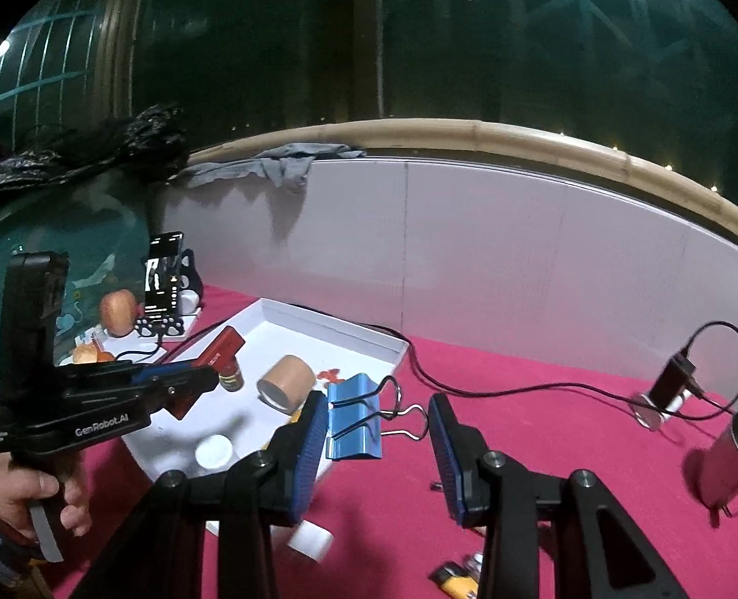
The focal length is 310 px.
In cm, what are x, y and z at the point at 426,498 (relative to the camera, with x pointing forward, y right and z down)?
(23.8, 5.2, 18.1)

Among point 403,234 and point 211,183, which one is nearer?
point 403,234

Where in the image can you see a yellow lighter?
(455, 585)

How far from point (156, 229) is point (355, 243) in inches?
20.01

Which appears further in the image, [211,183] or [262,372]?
[211,183]

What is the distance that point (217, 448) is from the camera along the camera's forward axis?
220 millimetres

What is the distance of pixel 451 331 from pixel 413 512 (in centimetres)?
26.5

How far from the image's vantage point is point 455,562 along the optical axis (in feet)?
0.585

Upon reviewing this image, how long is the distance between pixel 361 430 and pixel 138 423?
0.127 metres

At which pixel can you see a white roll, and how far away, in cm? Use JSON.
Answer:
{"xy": [309, 538], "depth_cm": 18.7}

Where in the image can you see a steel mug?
(734,459)

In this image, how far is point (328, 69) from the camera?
1.401 feet

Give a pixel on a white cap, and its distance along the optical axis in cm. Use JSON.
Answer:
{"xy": [214, 451], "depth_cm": 21.7}

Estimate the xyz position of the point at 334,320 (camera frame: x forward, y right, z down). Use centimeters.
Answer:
(43.1, -4.8, 3.0)

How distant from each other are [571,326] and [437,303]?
19.4 centimetres

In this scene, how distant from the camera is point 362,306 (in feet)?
1.572

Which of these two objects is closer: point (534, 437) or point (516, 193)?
point (534, 437)

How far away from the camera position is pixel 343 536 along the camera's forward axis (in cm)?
20.7

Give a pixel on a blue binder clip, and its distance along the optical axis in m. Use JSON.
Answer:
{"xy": [352, 422], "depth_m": 0.109}

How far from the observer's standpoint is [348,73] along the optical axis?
1.375ft

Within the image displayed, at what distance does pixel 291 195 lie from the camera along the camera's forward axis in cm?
43.9

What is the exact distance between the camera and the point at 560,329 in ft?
1.201
